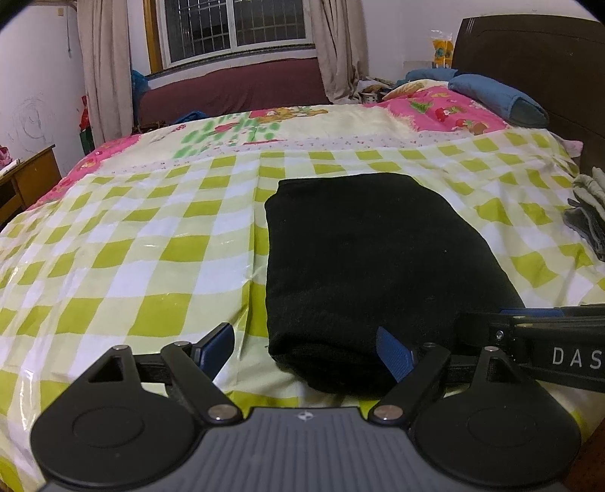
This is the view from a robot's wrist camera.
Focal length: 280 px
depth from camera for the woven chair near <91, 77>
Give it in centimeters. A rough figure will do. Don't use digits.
No woven chair visible
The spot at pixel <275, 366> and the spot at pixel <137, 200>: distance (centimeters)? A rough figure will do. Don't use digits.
Forty-three centimetres
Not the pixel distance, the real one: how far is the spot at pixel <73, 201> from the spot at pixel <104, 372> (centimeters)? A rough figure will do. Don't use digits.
Sixty-three centimetres
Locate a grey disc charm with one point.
No grey disc charm visible
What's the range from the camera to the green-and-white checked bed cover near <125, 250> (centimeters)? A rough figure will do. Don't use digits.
Thirty-one centimetres
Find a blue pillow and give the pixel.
<499, 98>
